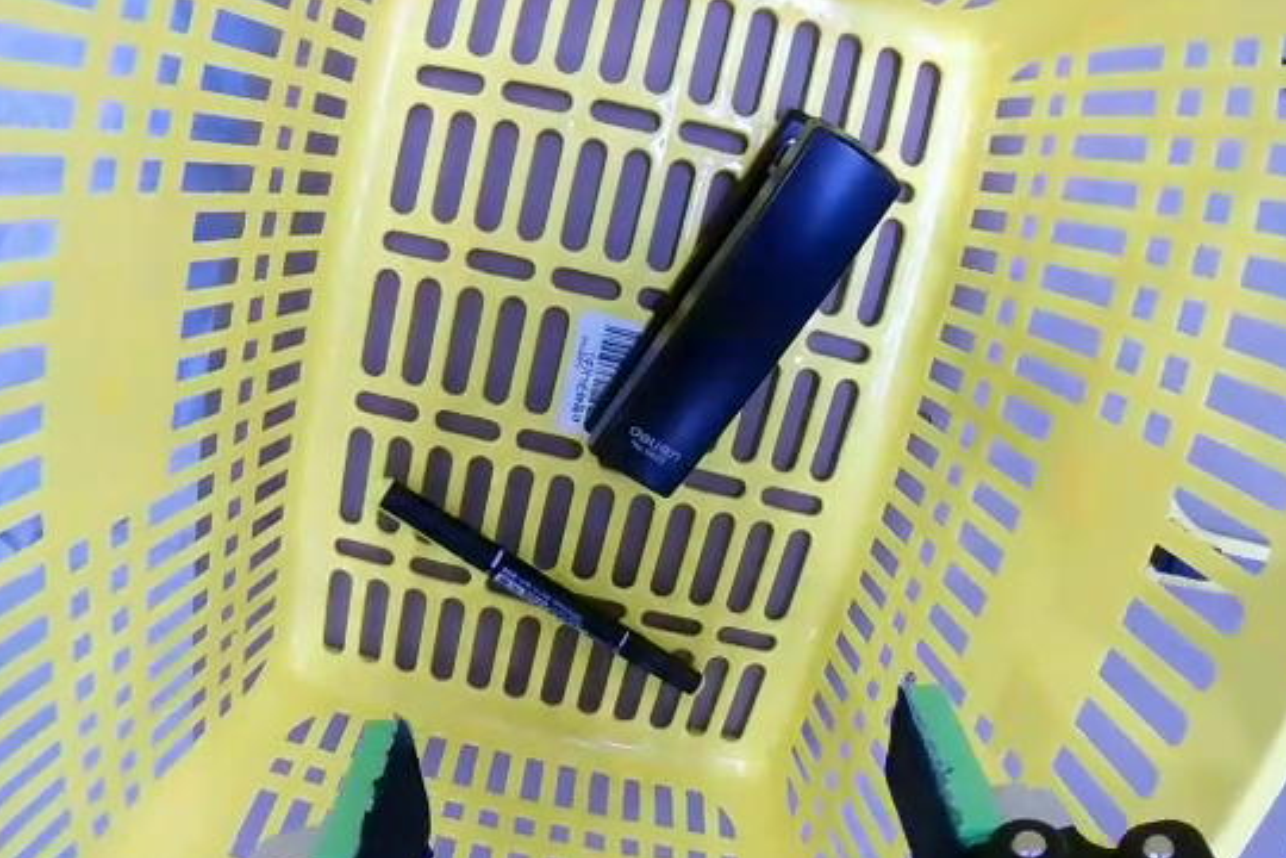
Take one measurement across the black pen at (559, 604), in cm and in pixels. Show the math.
True size ~ 12.7 cm
Edge pixels: (383, 495), (695, 688)
Apparent size = sqrt((695 - 383)**2 + (688 - 495)**2) = 367 px
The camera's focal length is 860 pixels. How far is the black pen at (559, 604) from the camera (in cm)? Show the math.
Distance from the camera = focal length * true size / apparent size = 860 * 12.7 / 367 = 29.8 cm
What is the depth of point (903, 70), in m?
0.241
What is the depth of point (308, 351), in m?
0.262
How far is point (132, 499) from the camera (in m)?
0.185
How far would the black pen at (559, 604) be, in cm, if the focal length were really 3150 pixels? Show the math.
Distance from the camera = focal length * true size / apparent size = 3150 * 12.7 / 367 = 109.0 cm
